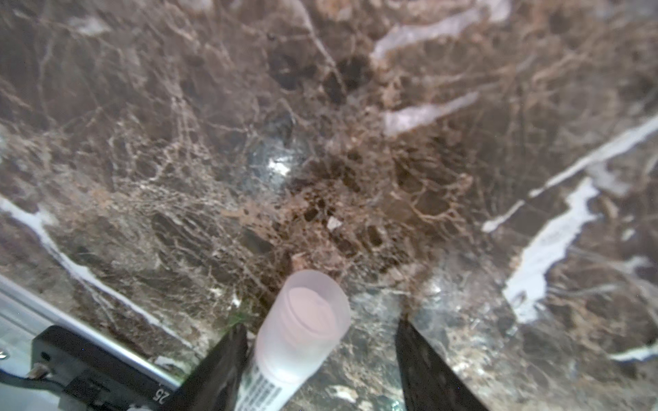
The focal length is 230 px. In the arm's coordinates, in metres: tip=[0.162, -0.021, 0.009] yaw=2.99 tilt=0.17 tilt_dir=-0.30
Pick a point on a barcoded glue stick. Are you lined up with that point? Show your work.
Barcoded glue stick: pixel (295, 341)
Where the gripper would land: (318, 337)
Gap right in the image ~ -0.006 m
Gap up in the image ~ 0.016 m
Image right, in the arm's axes = (cos(yaw), sin(yaw)) = (cos(2.99), sin(2.99)) = (-0.989, 0.151)
Image up, in the arm's axes = (-sin(yaw), cos(yaw)) = (-0.151, -0.989)
Move = gap right * image right + gap up * image up = -0.006 * (-0.989, 0.151) + 0.016 * (-0.151, -0.989) = (0.004, -0.017) m
Goal = tip + move = (0.162, -0.021) + (0.004, -0.017) = (0.166, -0.038) m
Length of the move = sqrt(0.004**2 + (-0.017)**2) = 0.017 m
Lined up (within 0.02 m)? 0.017 < 0.02, so yes
